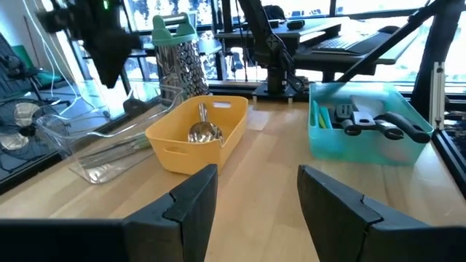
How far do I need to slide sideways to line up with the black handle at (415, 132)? right: 236 millimetres
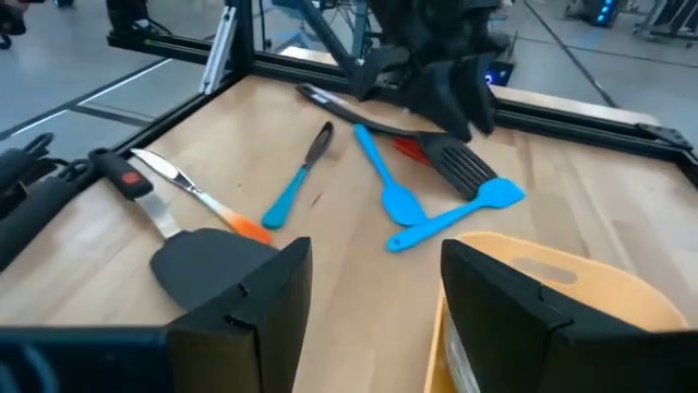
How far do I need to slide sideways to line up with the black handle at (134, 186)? left: 213 millimetres
